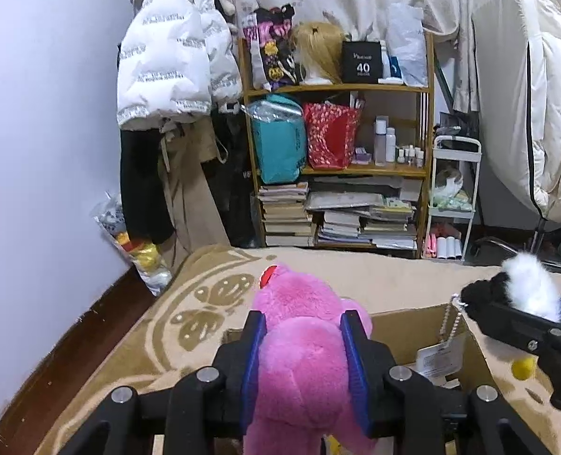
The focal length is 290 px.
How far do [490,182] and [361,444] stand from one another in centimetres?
146.7

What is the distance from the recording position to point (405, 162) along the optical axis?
1.078 m

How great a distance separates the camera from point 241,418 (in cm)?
6.1

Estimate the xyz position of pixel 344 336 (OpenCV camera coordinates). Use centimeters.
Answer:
(2.2, 3.9, 9.7)

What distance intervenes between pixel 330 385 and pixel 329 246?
1159mm

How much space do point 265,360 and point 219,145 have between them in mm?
1170

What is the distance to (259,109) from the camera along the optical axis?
992mm

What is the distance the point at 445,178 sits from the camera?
104.0 centimetres

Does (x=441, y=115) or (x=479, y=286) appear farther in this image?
(x=441, y=115)

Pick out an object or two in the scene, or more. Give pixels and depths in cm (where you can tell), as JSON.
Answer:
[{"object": "small white cart", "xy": [454, 191], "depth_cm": 99.5}, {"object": "open cardboard box", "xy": [457, 338]}, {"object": "hanging white puffer jacket", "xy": [170, 60], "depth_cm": 70.2}, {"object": "cluttered wooden shelf", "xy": [340, 149], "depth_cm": 104.4}, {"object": "pink plush bear", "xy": [302, 341], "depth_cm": 9.2}]

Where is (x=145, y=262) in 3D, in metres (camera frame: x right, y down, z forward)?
(-0.563, 0.137, 1.116)

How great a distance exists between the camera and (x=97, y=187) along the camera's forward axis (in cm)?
102.5

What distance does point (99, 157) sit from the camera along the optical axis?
1.017 metres

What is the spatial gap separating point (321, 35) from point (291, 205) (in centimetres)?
68.4

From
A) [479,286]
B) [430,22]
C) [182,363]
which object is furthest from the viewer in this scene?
[430,22]

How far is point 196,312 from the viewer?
477 millimetres

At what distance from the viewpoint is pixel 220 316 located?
46.2cm

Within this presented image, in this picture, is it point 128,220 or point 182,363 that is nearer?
point 182,363
